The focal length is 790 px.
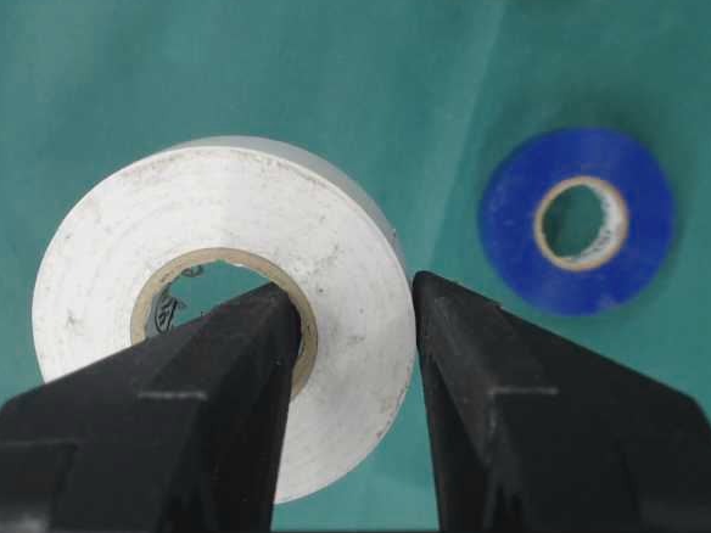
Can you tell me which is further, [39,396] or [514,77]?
[514,77]

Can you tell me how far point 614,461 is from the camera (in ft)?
0.257

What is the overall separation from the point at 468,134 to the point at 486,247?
0.149ft

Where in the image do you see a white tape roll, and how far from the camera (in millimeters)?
[359, 319], 148 millimeters

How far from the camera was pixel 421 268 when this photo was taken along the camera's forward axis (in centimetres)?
32.5

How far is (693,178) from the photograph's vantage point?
1.056 ft

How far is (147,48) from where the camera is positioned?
298 millimetres

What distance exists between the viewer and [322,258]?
14.4 centimetres

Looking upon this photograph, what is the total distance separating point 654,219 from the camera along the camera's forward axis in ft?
1.006

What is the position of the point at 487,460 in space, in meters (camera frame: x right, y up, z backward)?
(0.017, -0.024, -0.099)

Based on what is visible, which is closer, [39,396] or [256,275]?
[39,396]

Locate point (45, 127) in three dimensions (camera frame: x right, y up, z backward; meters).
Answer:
(-0.118, 0.053, -0.302)

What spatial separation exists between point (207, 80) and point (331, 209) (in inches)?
7.05

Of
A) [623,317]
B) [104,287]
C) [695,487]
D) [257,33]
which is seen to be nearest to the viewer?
[695,487]

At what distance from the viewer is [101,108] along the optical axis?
0.302 m

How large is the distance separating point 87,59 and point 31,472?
0.249 m

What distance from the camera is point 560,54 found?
1.007 ft

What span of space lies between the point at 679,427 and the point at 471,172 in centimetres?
24.2
